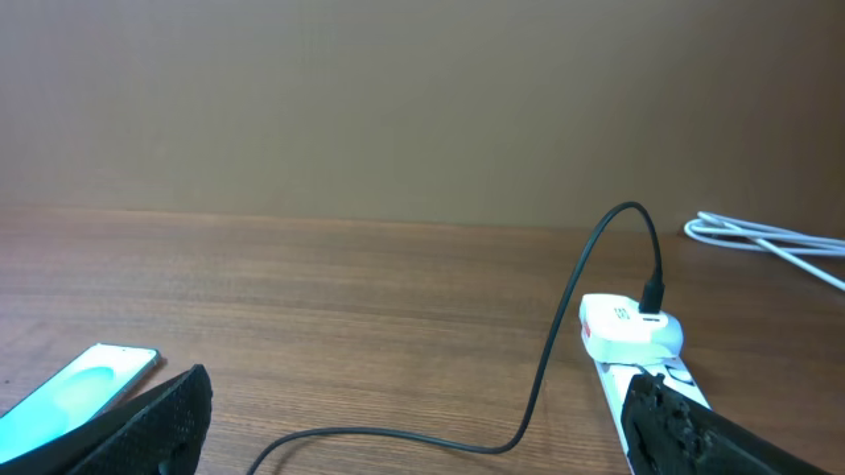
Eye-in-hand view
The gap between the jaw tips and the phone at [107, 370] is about 36.9 cm.
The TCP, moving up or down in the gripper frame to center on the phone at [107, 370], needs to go 17.4 cm down.
